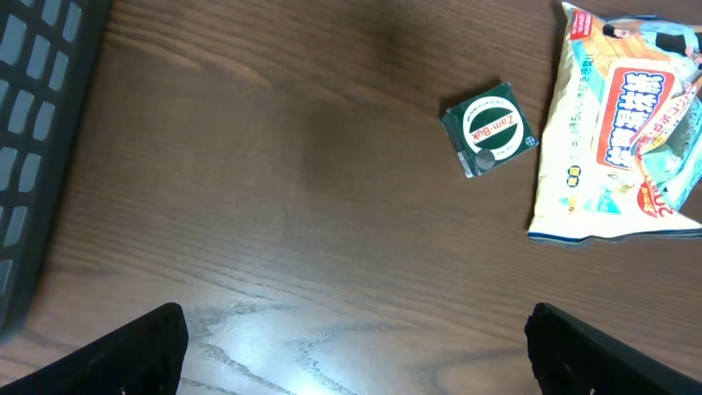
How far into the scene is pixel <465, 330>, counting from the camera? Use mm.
approx. 318 mm
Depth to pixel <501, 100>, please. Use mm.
approx. 308 mm
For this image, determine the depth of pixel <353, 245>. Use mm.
approx. 310 mm
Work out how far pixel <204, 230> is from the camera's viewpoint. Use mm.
approx. 294 mm
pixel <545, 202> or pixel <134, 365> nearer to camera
pixel <134, 365>
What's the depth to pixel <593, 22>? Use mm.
approx. 310 mm
